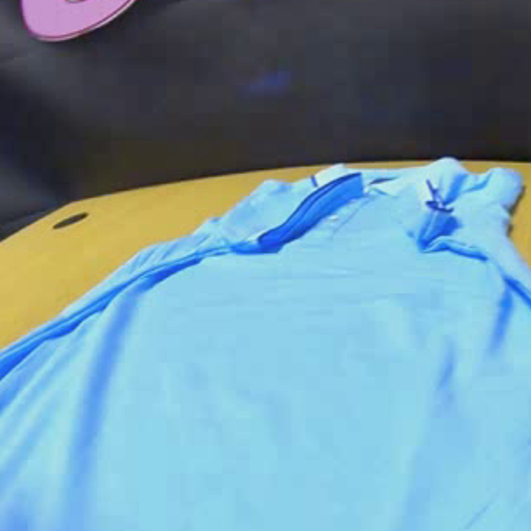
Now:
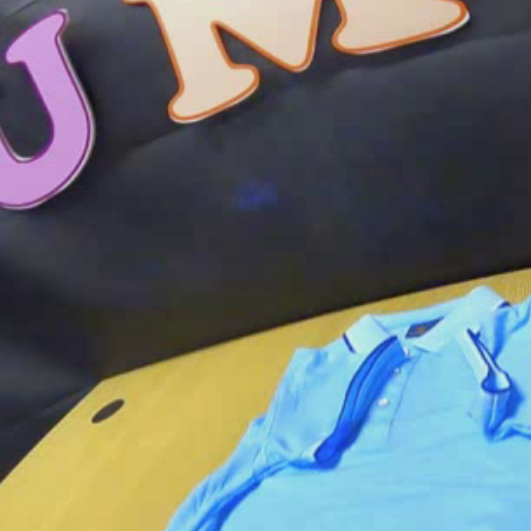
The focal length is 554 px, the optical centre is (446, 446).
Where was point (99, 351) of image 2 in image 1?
[77, 174]
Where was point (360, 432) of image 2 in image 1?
[304, 233]
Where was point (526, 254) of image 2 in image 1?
[499, 149]
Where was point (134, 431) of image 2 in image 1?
[86, 237]
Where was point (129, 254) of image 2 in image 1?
[137, 86]
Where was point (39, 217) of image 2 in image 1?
[66, 49]
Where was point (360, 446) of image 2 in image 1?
[301, 242]
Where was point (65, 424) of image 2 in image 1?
[21, 233]
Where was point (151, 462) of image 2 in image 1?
[100, 256]
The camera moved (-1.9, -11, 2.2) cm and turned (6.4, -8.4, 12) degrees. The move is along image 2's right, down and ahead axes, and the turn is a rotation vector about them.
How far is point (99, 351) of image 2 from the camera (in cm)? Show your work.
Match in image 1: (77, 174)
Lens distortion: too large to triangulate
Estimated depth ≈ 67.7 cm
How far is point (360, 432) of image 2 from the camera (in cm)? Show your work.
Match in image 1: (304, 233)
Lens distortion: too large to triangulate
Estimated depth ≈ 41.9 cm
